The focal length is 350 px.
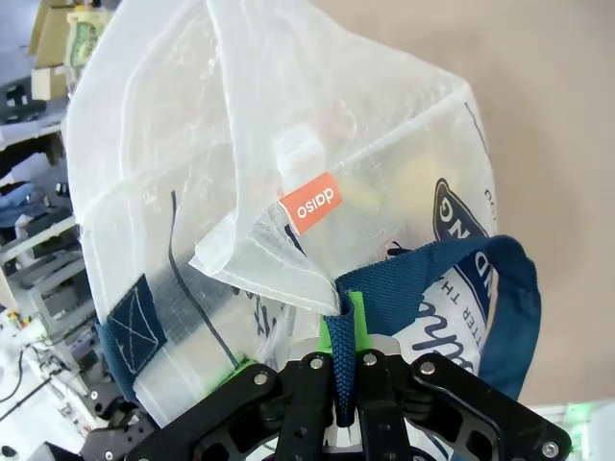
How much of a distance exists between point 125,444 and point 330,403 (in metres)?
0.130

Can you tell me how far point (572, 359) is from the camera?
323mm

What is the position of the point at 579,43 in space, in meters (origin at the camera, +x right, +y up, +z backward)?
(0.259, 0.188, -0.227)

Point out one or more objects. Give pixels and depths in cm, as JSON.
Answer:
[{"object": "navy strap handle", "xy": [338, 365], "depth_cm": 10.5}]

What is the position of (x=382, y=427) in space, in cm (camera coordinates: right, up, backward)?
(1.7, -4.7, -7.6)

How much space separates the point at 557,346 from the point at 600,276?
98 millimetres

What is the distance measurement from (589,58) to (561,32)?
38 millimetres

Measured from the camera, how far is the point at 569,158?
270 mm

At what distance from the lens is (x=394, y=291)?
0.147m

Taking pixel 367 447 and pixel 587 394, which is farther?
pixel 587 394

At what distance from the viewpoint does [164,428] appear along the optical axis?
0.254 ft

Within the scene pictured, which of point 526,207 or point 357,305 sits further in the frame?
point 526,207

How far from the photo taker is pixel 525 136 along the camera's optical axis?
282mm

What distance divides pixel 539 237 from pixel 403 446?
1.055ft

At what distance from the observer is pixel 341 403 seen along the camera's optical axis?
0.098 meters

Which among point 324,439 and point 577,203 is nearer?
point 324,439

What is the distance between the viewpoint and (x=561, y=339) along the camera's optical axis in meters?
0.323

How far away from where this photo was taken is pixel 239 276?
118mm
